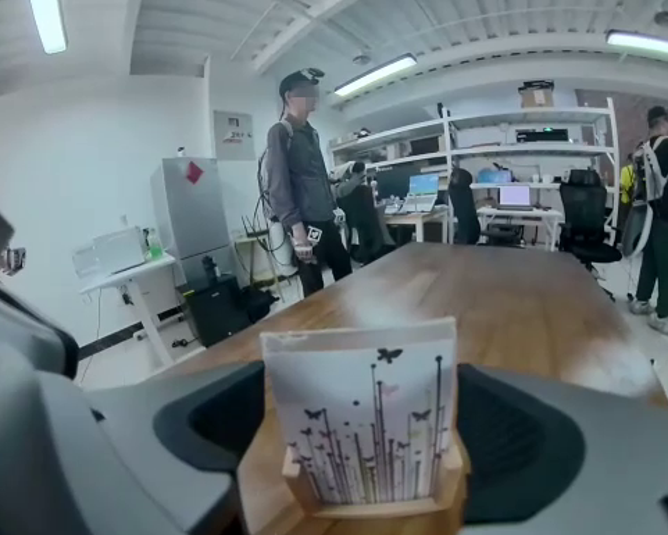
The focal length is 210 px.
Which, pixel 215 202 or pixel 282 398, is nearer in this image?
pixel 282 398

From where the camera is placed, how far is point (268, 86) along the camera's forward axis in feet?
7.268

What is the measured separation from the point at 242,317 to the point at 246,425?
1.794 meters

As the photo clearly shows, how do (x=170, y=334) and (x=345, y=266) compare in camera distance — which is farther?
(x=170, y=334)

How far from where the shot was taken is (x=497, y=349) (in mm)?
220

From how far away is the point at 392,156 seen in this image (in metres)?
2.804

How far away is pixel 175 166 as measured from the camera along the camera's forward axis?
145.3 cm

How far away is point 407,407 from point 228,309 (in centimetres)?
176.9

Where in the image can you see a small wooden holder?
(372, 510)

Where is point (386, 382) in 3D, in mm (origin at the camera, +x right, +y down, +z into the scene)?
(19, 43, 71)

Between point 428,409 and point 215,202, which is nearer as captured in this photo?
point 428,409

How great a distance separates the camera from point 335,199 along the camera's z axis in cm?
179.5

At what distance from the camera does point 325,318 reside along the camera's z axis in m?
0.378

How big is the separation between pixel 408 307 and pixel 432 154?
2567 millimetres

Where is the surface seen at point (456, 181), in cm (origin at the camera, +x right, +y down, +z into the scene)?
(92.7, -66.6, 137.3)

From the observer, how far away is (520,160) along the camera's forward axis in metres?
2.431

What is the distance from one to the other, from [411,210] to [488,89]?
2.454 metres

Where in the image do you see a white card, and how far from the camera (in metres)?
[361, 413], 0.073 metres

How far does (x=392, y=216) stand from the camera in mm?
1835
